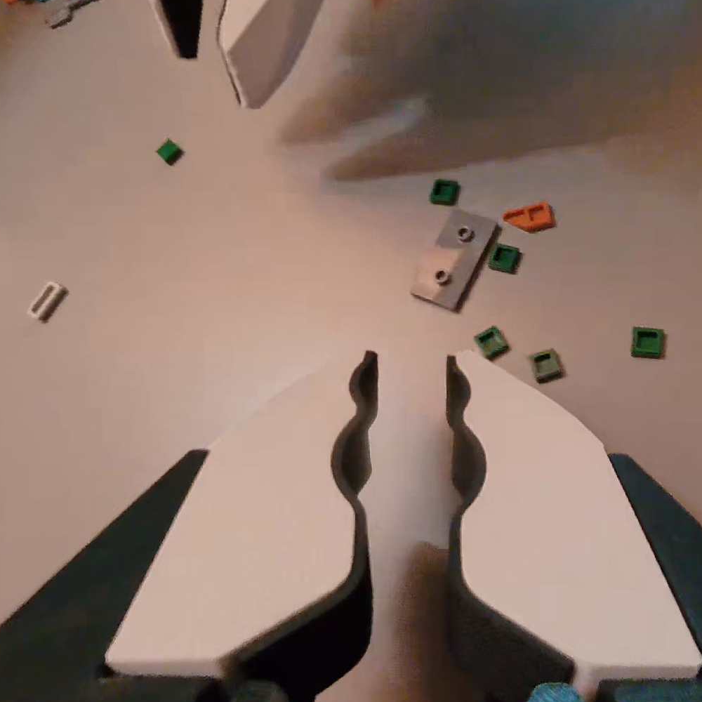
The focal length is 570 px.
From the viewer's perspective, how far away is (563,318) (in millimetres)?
163

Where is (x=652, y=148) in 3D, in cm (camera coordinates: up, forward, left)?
(6.2, 17.1, -9.5)

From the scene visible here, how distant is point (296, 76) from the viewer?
0.239m

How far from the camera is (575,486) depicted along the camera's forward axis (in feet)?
0.270

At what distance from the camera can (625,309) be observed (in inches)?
6.17

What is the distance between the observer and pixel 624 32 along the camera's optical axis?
19.0cm

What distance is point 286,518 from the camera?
3.17 inches

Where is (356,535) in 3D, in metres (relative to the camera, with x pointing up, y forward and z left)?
(-0.026, 0.077, -0.001)

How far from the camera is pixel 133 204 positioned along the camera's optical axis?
24.8cm

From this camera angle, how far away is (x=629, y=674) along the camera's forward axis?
0.056m

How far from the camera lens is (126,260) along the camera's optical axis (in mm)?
238
